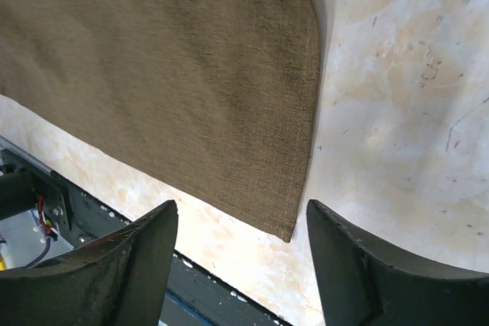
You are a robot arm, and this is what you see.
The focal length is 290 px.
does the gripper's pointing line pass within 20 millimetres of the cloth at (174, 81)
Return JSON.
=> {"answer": false}
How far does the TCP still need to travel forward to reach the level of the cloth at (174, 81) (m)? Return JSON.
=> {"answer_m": 0.117}
